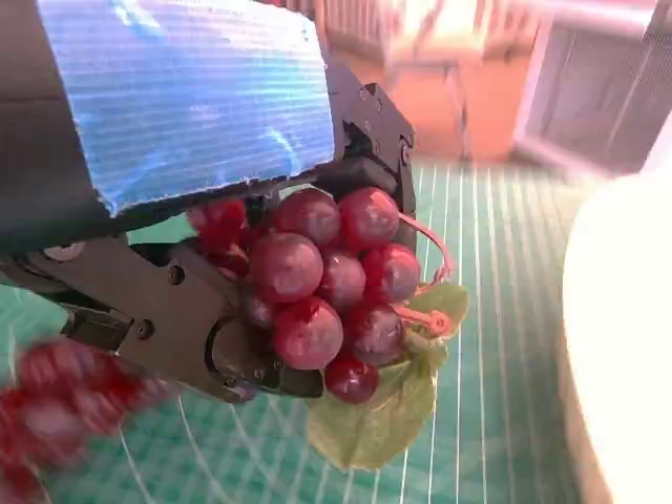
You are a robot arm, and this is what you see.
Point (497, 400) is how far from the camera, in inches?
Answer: 7 inches
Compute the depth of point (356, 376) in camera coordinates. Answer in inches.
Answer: 4 inches
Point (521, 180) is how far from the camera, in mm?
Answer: 339 millimetres
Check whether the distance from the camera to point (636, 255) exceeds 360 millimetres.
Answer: no
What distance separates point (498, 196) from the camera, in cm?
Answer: 32 centimetres
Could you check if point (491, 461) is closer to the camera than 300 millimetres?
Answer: yes
